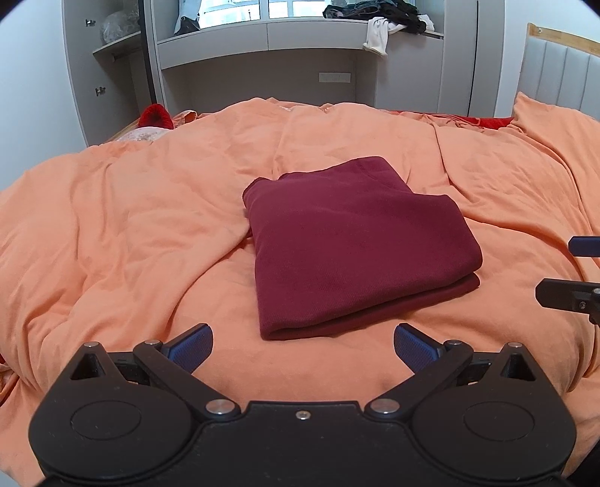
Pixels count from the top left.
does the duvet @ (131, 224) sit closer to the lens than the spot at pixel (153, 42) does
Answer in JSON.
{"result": true}
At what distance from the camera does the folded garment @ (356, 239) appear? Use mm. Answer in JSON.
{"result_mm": 254}
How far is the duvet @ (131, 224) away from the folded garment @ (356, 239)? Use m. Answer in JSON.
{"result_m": 0.312}
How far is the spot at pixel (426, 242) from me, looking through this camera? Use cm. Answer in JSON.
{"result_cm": 23.9}
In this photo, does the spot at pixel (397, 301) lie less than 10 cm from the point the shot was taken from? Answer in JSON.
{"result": false}
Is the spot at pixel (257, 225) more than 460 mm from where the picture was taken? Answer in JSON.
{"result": false}
